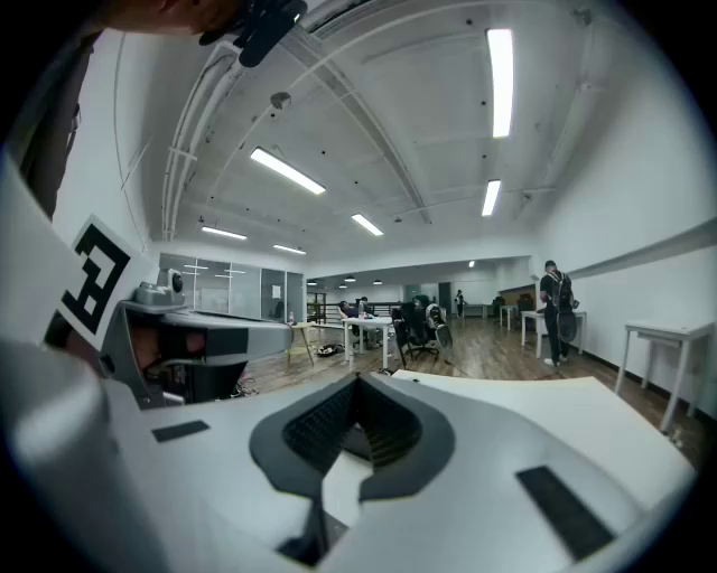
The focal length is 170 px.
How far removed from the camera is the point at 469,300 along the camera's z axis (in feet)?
16.326

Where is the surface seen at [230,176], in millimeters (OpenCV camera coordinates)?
(-2605, -2273, 2503)

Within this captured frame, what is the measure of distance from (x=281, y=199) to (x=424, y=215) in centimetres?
350.5

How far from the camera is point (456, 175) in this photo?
254.1 centimetres

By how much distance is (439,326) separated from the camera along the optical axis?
251.8 cm

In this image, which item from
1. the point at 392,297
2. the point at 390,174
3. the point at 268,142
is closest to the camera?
the point at 268,142

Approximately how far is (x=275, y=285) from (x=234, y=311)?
1586mm

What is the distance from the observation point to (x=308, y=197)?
3533 millimetres

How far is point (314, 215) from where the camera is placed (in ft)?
14.118

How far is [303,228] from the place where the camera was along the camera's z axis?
16.413 ft

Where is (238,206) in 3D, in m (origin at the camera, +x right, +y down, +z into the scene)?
(-3.148, -2.145, 3.534)

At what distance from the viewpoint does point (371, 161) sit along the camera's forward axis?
8.310ft

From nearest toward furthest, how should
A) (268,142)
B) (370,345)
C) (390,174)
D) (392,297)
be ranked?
(268,142) < (390,174) < (370,345) < (392,297)

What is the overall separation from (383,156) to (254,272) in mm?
4776

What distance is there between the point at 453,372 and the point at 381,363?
3.643 feet

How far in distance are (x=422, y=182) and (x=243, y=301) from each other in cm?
553.2

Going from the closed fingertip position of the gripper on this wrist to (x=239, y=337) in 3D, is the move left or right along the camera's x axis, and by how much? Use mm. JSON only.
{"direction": "left", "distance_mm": 80}

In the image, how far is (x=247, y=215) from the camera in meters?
3.889

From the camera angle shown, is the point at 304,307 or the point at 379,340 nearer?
the point at 379,340

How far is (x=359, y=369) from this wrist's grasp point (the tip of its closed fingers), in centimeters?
257.6

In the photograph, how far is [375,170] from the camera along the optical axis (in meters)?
2.754

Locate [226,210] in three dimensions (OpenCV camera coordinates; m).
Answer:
(-3.598, -2.126, 3.613)

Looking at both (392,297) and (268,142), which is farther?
(392,297)

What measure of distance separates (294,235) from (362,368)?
4.771 meters

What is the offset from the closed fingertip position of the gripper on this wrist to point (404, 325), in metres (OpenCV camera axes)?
(0.736, 0.530, 2.602)

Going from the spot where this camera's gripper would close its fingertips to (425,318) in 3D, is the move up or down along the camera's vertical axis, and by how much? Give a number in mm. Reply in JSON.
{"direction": "down", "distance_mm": 417}

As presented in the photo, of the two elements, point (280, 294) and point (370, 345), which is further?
point (280, 294)
